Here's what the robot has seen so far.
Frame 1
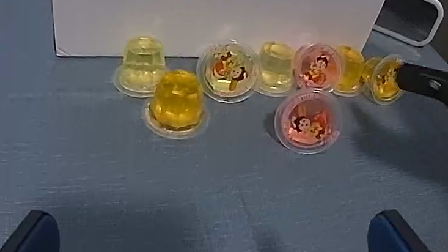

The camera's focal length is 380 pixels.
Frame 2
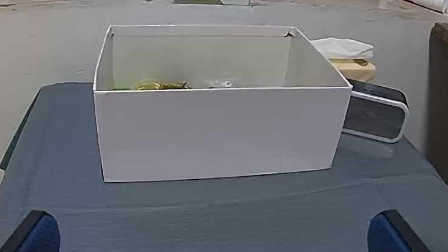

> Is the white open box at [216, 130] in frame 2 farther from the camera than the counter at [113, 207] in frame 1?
yes
